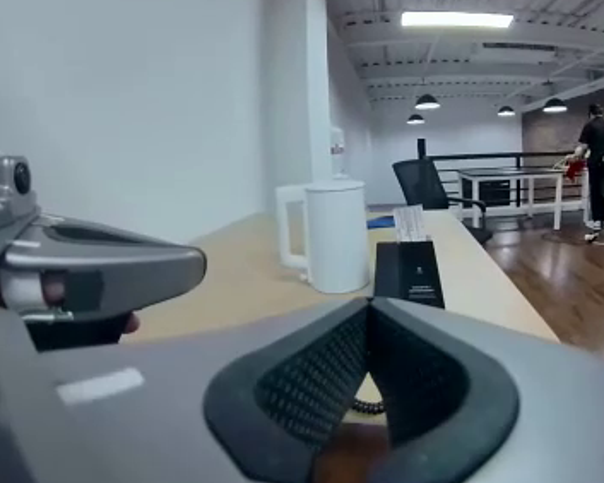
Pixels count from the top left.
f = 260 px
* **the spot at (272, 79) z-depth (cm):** 140.6
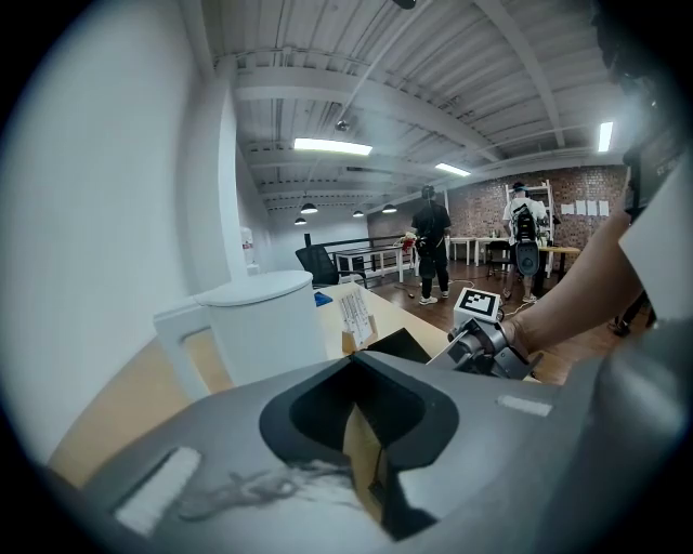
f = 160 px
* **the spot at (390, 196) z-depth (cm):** 512.5
